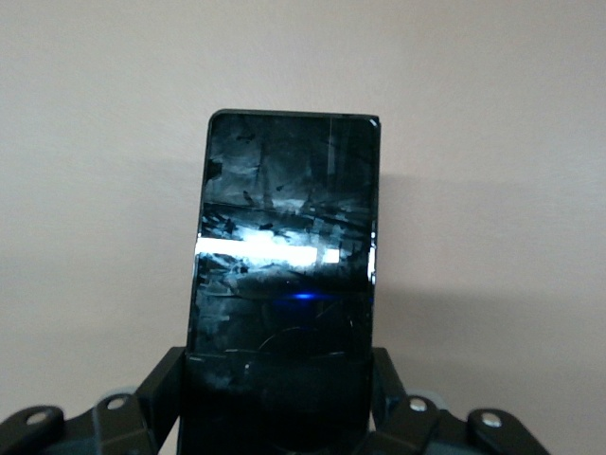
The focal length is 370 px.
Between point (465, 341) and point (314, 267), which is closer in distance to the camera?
point (314, 267)

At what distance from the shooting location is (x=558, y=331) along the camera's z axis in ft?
0.701

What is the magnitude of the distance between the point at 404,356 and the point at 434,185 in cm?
10.3

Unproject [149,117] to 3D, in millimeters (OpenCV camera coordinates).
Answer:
(-96, -68, 223)

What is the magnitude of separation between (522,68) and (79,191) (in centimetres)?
27.8

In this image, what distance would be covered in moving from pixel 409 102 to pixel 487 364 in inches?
6.36

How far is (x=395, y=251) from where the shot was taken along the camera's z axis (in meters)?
0.217

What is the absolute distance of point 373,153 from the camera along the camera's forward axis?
0.459ft

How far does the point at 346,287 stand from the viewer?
0.135m

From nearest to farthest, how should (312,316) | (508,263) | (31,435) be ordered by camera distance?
(31,435) → (312,316) → (508,263)

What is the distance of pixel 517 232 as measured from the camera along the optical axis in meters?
0.215

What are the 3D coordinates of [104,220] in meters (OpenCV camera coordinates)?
(-0.123, -0.005, 0.224)

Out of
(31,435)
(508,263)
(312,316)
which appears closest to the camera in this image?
(31,435)

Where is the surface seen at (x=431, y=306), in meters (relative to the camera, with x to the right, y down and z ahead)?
(0.074, 0.046, 0.216)

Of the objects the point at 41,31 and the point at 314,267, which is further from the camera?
the point at 41,31

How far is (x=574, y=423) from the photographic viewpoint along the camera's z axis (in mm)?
213

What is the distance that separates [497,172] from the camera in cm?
21.5

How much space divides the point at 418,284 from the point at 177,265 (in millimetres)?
145

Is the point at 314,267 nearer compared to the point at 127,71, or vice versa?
the point at 314,267

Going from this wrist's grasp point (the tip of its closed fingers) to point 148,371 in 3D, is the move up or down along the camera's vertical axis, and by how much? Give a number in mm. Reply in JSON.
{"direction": "down", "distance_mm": 27}

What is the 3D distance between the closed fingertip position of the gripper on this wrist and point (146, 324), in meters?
0.104

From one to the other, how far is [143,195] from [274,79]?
106 millimetres

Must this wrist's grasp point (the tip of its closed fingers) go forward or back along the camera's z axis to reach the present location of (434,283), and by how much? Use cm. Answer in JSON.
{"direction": "forward", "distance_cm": 5.2}

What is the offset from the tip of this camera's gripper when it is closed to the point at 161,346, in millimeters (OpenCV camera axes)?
(-77, 12, 58)

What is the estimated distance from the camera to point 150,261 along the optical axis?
0.730ft

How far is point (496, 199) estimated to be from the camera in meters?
0.215

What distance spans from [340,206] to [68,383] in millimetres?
210
